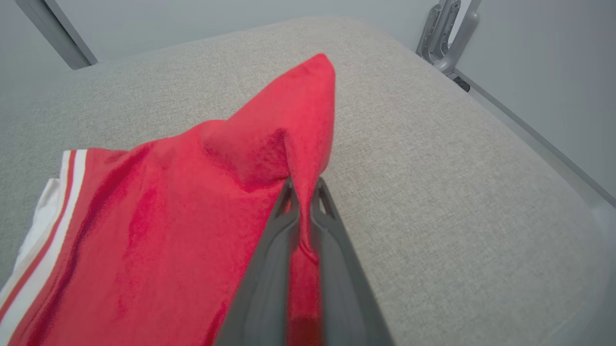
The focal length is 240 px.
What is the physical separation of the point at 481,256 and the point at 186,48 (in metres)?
0.406

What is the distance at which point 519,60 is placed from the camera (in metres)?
0.552

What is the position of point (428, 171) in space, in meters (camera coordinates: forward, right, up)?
(0.199, 0.104, -0.001)

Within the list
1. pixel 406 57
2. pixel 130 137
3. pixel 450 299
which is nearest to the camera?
pixel 450 299

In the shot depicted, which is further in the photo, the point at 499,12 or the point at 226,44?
the point at 499,12

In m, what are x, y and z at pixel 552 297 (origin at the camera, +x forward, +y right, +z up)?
(0.150, 0.169, -0.088)

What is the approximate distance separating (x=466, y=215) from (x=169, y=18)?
67.7 cm

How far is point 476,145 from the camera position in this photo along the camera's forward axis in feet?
0.711

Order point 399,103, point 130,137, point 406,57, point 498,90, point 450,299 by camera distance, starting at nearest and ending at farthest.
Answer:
point 450,299 → point 130,137 → point 399,103 → point 406,57 → point 498,90

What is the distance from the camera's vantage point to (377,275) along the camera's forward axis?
15.7 cm

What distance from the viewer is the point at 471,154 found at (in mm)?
211

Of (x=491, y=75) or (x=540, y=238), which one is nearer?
(x=540, y=238)

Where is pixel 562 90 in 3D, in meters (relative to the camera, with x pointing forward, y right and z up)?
(0.493, 0.570, 0.177)

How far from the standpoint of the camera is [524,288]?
0.504 feet

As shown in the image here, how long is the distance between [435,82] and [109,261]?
1.112ft

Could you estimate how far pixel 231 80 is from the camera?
26.5 centimetres

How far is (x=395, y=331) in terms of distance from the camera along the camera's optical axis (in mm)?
141

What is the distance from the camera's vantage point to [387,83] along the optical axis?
267 millimetres

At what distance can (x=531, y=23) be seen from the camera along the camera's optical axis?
0.501 metres

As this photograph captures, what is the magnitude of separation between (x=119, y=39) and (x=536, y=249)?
786mm

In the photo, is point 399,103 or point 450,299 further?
point 399,103

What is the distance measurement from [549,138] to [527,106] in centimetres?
9.3

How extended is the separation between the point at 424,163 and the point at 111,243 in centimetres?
23.1
